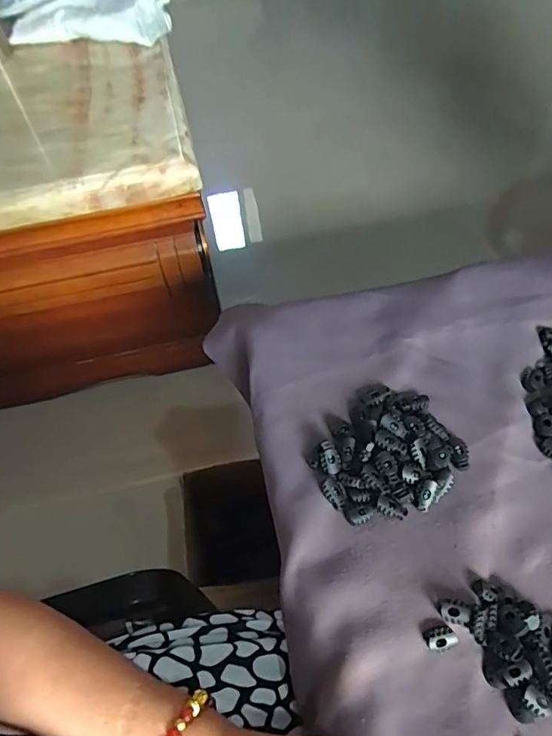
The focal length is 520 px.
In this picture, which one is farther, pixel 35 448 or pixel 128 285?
pixel 35 448

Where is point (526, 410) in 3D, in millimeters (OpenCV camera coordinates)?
(233, 42, 479)

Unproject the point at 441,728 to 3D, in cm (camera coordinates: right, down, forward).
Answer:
(11.3, 24.7, 32.5)

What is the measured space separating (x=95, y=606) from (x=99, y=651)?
100 mm

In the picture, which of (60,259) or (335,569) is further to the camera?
(60,259)

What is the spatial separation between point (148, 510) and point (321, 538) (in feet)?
4.604

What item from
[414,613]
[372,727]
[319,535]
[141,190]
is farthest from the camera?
[141,190]

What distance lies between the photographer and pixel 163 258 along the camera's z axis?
0.969 m

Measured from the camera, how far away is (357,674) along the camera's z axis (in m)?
0.347

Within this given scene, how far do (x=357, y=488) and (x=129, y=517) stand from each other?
4.717ft

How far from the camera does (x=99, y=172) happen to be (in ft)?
2.800

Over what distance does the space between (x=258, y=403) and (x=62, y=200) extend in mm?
526

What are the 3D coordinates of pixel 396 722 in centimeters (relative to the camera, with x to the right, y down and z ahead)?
(8.4, 24.7, 33.1)

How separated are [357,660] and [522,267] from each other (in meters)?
0.440

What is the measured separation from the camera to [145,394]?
1.207 metres

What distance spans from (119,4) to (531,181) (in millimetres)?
1477

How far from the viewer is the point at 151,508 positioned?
169.8cm

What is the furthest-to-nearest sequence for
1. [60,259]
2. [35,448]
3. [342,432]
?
[35,448], [60,259], [342,432]

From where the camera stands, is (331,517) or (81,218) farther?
(81,218)

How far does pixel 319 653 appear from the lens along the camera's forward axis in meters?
0.361

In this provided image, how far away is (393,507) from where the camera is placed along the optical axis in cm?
41.9

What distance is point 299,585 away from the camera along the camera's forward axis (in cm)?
39.5

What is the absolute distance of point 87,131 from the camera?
92.6 cm
